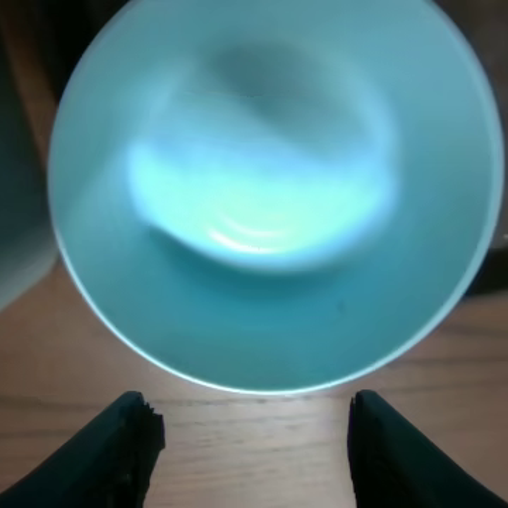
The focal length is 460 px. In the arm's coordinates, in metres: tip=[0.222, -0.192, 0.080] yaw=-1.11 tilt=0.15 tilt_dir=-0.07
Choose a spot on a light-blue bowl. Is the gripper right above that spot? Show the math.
Light-blue bowl: at (278, 325)
Where the gripper would land: (225, 274)
Gap right in the picture ~ 0.019 m
Gap up in the picture ~ -0.016 m
Picture right, in the arm's axes = (cos(yaw), sin(yaw)) = (cos(-1.11), sin(-1.11)) = (0.445, -0.896)
Picture up, in the arm's axes = (-sin(yaw), cos(yaw)) = (0.896, 0.445)
Move = gap right * picture right + gap up * picture up = 0.019 * (0.445, -0.896) + (-0.016) * (0.896, 0.445) = (-0.006, -0.024) m
Goal = tip + move = (0.222, -0.192) + (-0.006, -0.024) = (0.216, -0.216) m
Distance to move = sqrt((-0.006)**2 + (-0.024)**2) = 0.025 m
Lined up (within 0.02 m)? 0.025 >= 0.02, so no
